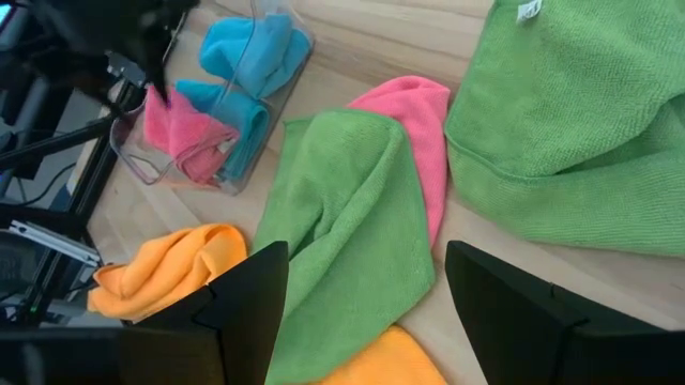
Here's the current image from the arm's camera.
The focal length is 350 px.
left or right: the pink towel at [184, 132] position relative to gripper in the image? left
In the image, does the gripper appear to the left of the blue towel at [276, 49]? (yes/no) no
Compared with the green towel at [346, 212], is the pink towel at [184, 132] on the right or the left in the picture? left
